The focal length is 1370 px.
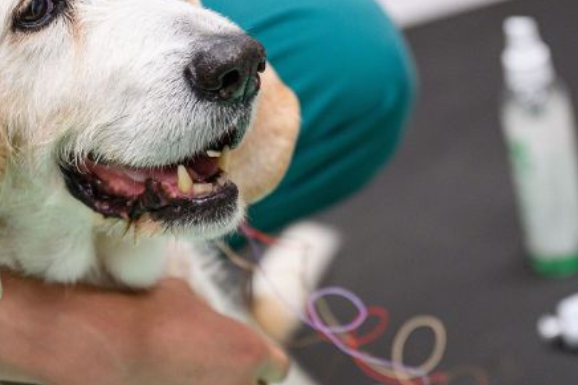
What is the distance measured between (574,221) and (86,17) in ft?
3.18

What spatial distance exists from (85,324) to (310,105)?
446 millimetres

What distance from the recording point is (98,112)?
2.93ft

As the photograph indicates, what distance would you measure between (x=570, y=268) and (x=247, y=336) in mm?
779

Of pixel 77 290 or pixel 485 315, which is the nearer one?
pixel 77 290

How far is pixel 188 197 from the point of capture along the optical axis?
0.93 metres

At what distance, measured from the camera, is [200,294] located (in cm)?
113

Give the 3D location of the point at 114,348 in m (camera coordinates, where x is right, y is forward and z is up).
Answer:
(-0.13, 0.99, -0.11)

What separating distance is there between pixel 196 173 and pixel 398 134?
22.7 inches

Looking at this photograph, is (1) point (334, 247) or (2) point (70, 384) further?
(1) point (334, 247)

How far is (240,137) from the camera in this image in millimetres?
941

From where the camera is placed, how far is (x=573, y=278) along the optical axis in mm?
1738

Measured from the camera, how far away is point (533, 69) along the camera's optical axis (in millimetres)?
1642

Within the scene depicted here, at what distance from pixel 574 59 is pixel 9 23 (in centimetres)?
162

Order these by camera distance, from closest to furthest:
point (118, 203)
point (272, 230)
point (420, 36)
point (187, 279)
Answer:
1. point (118, 203)
2. point (187, 279)
3. point (272, 230)
4. point (420, 36)

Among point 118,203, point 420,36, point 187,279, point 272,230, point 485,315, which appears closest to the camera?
point 118,203

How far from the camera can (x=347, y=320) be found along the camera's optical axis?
174 centimetres

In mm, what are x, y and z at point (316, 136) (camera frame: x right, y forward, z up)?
(27, 1370, 56)

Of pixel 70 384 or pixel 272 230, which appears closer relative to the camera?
pixel 70 384

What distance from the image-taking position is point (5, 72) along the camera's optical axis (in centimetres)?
91

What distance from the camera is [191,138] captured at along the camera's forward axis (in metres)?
0.89

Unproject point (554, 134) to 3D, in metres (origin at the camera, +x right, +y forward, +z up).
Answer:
(0.33, 1.68, 0.07)

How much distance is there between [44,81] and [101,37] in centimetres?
5
